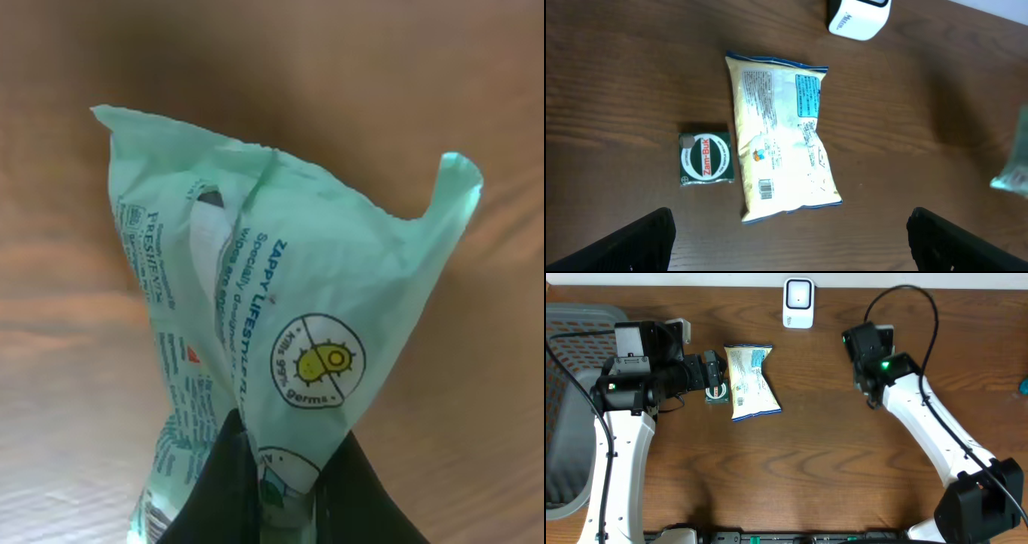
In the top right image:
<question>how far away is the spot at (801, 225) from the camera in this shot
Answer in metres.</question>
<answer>Maybe 0.346 metres.</answer>
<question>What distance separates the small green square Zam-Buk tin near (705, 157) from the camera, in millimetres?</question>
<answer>About 293 millimetres.</answer>
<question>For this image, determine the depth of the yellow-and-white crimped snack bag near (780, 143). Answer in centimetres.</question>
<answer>It's about 30.6 centimetres away.</answer>
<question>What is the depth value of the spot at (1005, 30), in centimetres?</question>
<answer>Depth: 60.8 centimetres.</answer>
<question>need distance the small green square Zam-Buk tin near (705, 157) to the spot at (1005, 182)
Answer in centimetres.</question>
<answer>Roughly 40.6 centimetres.</answer>
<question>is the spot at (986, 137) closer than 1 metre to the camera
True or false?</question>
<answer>true</answer>
